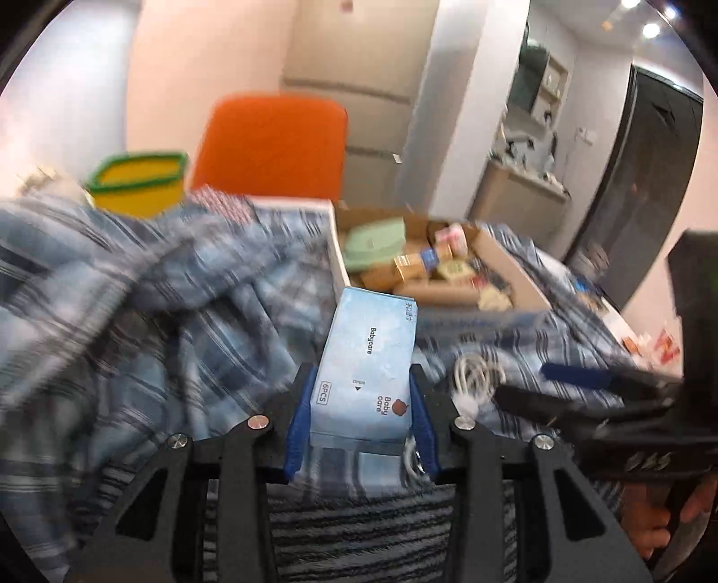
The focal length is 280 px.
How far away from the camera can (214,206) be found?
0.303 metres

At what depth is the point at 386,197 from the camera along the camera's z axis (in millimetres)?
1116

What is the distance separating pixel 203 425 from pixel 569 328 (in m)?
0.426

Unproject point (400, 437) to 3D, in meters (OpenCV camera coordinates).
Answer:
(0.017, 0.054, 0.098)

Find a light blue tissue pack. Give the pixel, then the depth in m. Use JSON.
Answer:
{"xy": [368, 359], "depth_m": 0.116}

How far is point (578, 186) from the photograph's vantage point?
4.483 feet

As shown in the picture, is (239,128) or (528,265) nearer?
(528,265)

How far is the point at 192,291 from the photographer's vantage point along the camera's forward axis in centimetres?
16.9

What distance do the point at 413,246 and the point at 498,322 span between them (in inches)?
6.44

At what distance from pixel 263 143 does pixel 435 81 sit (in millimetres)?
1156

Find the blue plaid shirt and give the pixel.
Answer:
[135,314]

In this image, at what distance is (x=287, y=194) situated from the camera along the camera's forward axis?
58.6 centimetres

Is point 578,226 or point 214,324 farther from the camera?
point 578,226

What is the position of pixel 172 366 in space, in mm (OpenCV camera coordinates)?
(-125, 45, 152)

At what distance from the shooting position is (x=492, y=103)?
93.2 centimetres

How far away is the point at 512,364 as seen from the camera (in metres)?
0.224

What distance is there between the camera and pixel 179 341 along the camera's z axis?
0.532 feet

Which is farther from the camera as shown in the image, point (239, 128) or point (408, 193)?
point (408, 193)

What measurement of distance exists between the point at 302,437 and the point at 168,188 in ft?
1.008
